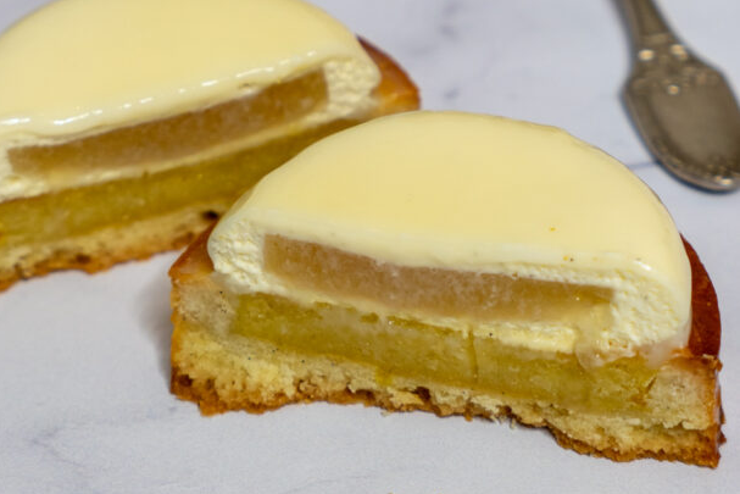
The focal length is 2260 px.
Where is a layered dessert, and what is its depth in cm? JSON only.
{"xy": [460, 288], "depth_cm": 33.0}
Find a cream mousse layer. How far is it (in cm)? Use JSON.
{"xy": [467, 236], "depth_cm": 32.6}
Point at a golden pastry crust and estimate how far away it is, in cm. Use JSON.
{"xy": [343, 381], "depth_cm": 34.3}
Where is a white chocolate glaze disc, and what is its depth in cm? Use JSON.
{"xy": [137, 67], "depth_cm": 35.8}
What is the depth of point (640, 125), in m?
0.38
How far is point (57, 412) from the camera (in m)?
0.34
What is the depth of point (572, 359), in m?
0.33
